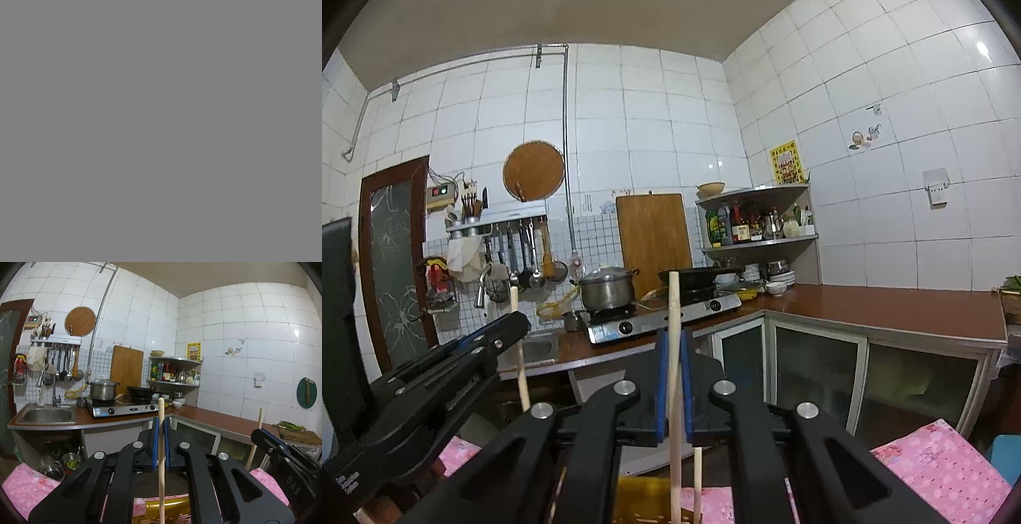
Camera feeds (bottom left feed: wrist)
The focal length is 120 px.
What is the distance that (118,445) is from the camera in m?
0.97

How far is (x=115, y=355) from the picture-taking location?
1350 mm

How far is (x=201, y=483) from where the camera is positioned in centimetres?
4.5

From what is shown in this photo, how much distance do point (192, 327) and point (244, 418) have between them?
5.032 ft

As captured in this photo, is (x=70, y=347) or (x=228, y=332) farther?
(x=228, y=332)

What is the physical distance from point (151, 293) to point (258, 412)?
88.44 inches

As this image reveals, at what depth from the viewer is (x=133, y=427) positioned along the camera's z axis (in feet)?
3.48

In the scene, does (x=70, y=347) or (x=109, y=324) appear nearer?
(x=70, y=347)

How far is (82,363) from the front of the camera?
1.10 metres

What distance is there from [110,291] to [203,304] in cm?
143.7

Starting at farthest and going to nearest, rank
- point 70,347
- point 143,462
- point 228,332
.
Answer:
1. point 228,332
2. point 70,347
3. point 143,462

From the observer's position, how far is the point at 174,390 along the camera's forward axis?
1.89 m

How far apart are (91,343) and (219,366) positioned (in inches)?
62.15

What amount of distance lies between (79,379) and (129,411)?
65.6cm

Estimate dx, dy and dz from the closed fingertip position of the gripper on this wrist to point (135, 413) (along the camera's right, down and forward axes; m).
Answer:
(-0.221, 0.160, 0.923)

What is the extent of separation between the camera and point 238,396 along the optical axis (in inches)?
51.23

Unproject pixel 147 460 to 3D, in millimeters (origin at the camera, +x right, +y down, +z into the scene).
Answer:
(-8, 42, 66)

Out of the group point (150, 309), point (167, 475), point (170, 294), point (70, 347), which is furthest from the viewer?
point (170, 294)

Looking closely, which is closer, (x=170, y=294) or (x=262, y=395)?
(x=262, y=395)

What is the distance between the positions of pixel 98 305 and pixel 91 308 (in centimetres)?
9.6

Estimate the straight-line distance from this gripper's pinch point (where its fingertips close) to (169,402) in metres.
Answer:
1.51

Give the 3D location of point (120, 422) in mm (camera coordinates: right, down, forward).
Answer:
(-308, 244, 884)

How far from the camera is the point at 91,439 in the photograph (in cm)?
78.0

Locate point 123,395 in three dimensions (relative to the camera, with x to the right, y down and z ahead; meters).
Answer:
(-0.447, 0.061, 1.422)

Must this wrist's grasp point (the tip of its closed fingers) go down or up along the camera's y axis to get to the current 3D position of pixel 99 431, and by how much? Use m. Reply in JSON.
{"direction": "down", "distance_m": 0.282}

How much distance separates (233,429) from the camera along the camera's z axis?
0.89m

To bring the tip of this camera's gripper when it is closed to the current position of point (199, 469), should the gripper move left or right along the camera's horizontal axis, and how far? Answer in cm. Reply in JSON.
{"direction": "right", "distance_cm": 2.1}
